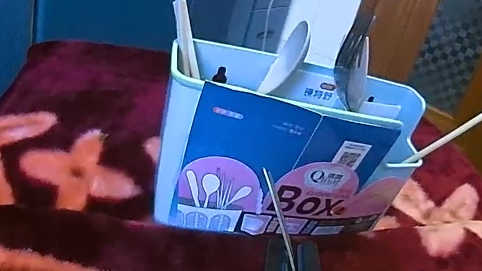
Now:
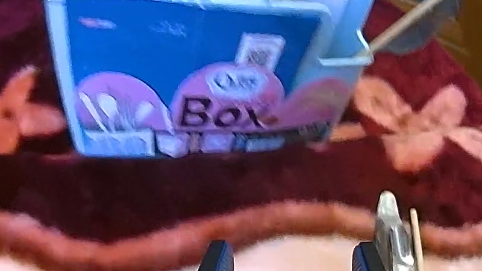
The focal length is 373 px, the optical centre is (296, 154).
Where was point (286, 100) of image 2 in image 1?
[356, 195]
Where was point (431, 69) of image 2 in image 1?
[449, 169]
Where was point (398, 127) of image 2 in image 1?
[424, 219]
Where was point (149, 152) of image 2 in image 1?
[230, 229]
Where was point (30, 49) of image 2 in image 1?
[96, 112]
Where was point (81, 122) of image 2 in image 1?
[176, 196]
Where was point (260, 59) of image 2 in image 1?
[349, 161]
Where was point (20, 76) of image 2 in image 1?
[88, 137]
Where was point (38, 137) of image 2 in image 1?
[108, 200]
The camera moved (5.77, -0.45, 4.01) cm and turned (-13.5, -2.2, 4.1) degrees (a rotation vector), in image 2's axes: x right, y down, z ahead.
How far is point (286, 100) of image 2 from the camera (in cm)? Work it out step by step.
Same point in image 1: (356, 195)
Lens distortion: small
Corrected for the turn = (356, 195) rotated by (13.5, 2.2, -4.1) degrees = (371, 102)
Shift in x = 371 - 286 = 85 px
Pixels from centre = 371 - 296 = 75 px
Depth = (focal length * move right - pixels from centre * move ahead) / shift = (373 * 5.77 - 75 * 4.01) / 85 = (2152.21 - 300.75) / 85 = 1851.46 / 85 = 21.8 cm
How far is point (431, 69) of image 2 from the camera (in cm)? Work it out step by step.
Same point in image 1: (449, 169)
Lens distortion: too large to triangulate
Estimated depth ≈ 38.4 cm
